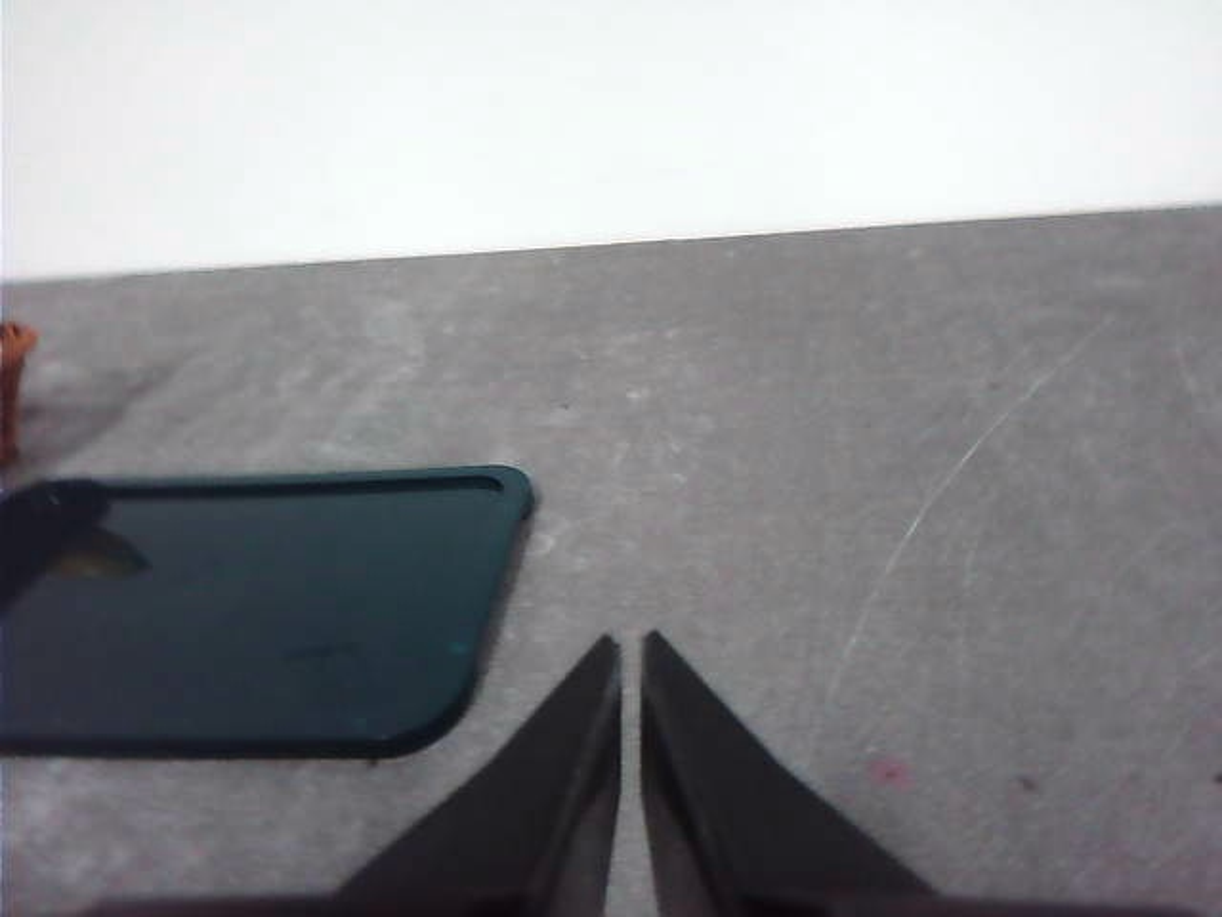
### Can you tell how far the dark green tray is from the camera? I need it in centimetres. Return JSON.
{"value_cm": 33.2}

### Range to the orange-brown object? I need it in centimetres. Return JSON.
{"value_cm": 45.4}

